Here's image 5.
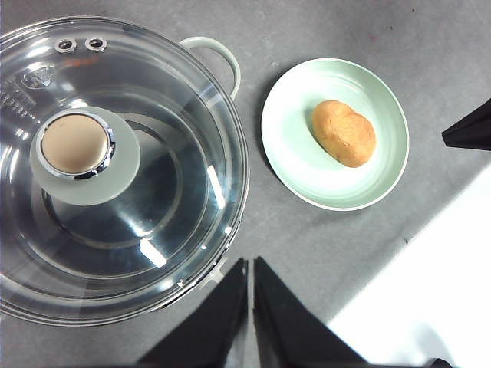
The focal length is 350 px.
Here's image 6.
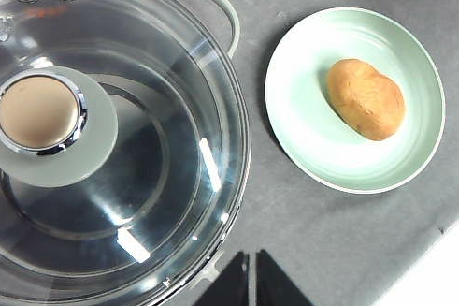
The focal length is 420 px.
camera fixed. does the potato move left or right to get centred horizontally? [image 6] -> Left.
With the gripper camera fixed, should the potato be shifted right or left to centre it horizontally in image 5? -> Left.
